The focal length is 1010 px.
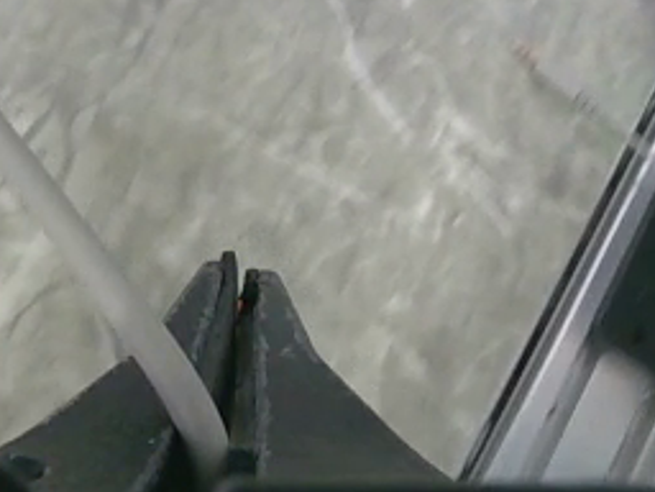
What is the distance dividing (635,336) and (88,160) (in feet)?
0.72

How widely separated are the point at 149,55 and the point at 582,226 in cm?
18.8

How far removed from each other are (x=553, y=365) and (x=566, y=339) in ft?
0.04

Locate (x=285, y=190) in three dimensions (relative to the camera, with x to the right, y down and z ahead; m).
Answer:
(-0.017, -0.022, 0.393)

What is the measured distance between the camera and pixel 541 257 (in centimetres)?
40.4

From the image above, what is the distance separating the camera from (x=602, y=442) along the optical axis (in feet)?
1.28

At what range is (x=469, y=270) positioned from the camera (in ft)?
1.30

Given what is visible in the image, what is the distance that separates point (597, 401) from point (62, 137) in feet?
0.75

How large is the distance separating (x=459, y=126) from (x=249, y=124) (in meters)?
0.09

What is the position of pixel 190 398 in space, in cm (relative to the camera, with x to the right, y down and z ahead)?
(-1.3, 1.4, 9.3)

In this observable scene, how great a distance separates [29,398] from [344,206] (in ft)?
0.45

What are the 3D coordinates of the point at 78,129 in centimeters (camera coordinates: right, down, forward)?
(-9.7, -4.5, 38.5)

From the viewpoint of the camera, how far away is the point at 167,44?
1.313ft

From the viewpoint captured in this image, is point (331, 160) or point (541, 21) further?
point (541, 21)

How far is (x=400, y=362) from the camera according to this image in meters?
0.38

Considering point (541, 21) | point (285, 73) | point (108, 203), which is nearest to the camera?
point (108, 203)

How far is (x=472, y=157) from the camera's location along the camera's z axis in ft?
1.35

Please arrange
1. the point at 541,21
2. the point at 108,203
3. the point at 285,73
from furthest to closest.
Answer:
the point at 541,21 > the point at 285,73 > the point at 108,203

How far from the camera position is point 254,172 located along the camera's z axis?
1.288 feet

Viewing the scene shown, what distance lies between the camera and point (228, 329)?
11.7cm

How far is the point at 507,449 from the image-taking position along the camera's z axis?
0.38m

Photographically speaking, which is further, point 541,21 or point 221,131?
point 541,21

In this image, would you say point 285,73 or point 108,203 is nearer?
point 108,203
